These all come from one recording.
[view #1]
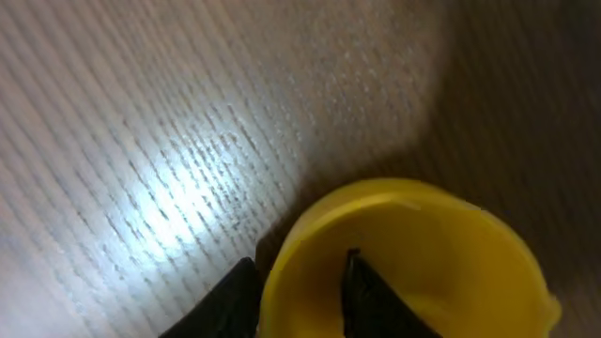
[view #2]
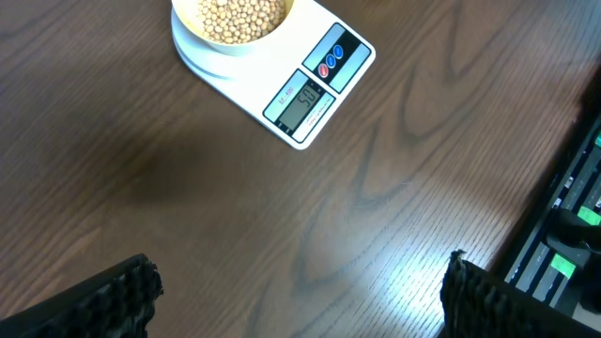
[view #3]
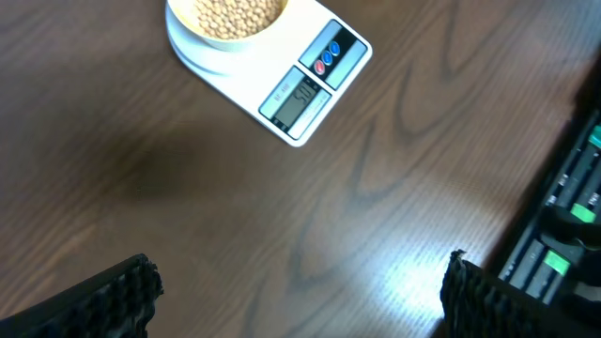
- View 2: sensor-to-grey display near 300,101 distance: 34.3 centimeters.
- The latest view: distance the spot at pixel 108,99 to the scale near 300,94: 22.2 centimeters.
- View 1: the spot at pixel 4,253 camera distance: 10.6 centimeters.
